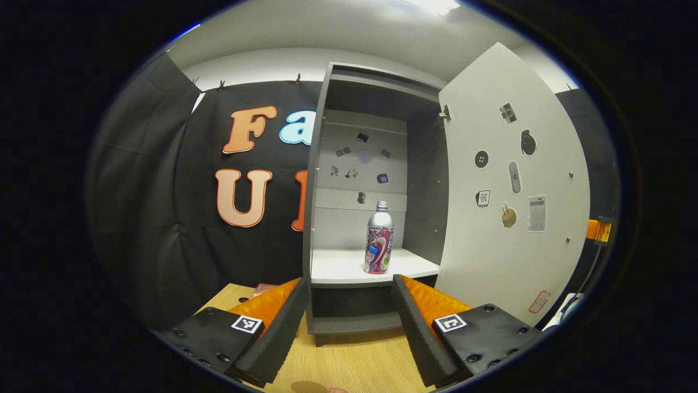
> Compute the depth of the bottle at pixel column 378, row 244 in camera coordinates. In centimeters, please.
It's about 39.6 cm away.
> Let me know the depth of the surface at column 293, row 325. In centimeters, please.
That's 8.6 cm.
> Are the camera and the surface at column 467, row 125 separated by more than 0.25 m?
Yes
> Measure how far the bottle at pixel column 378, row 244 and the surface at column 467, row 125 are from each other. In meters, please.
About 0.401 m, straight-line.
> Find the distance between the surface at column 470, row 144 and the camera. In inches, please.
13.2 in or so.
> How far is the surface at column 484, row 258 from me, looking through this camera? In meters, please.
That's 0.264 m.
